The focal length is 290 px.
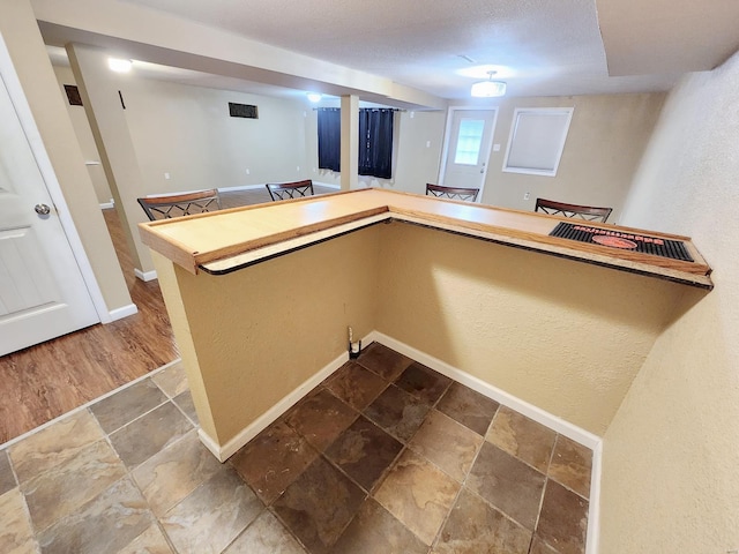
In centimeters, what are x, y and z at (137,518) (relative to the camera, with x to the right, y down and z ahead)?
(-90, 94, 112)

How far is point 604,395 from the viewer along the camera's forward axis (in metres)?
1.35

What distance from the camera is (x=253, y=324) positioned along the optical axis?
4.18ft

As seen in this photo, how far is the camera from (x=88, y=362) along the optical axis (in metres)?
1.86

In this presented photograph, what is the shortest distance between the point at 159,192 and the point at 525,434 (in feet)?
24.3

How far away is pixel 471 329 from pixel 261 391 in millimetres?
1171

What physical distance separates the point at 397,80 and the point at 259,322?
4.16 m

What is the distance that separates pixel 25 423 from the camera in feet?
4.79

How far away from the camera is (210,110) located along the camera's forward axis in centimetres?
635

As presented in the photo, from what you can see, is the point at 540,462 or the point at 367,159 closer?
the point at 540,462

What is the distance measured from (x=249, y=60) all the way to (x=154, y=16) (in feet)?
2.49

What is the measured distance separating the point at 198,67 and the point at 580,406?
4025 millimetres

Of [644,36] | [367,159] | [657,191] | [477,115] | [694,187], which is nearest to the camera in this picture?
[644,36]

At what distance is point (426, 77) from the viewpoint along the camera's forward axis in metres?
3.72

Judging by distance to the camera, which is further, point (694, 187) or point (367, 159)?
point (367, 159)

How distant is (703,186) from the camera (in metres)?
1.09

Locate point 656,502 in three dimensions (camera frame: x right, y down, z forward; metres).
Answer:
(0.78, 0.61, 0.78)

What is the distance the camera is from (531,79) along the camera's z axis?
135 inches

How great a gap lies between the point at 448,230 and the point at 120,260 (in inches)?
147

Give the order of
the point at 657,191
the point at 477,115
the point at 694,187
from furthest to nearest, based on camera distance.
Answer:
the point at 477,115
the point at 657,191
the point at 694,187

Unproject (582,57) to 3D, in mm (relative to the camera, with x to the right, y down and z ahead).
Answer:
(1838, -1898, 2496)

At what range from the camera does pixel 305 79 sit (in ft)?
10.4

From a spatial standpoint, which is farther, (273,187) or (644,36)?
(273,187)
